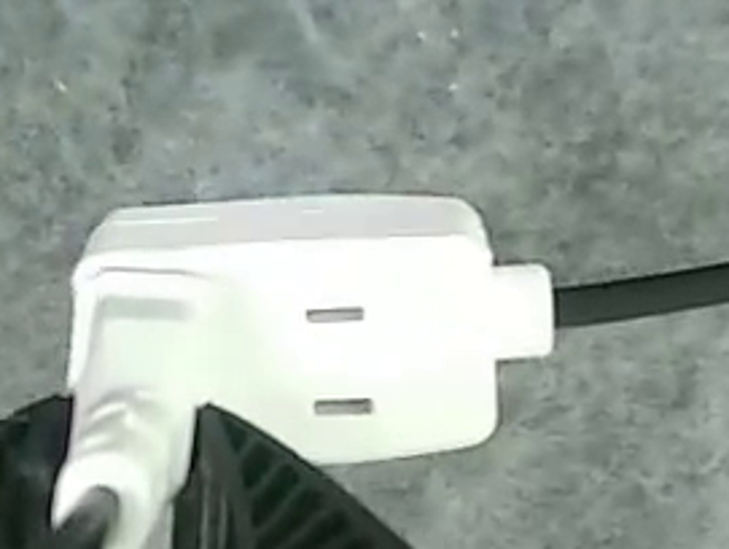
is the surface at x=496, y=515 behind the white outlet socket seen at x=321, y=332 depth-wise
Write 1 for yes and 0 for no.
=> 1
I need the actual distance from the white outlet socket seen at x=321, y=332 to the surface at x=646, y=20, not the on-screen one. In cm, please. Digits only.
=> 5.2
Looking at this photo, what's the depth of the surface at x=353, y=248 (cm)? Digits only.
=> 14.4
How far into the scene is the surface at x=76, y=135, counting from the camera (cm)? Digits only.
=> 14.8
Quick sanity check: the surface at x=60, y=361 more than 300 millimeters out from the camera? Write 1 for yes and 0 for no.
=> 0
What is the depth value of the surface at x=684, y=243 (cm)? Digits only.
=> 16.0
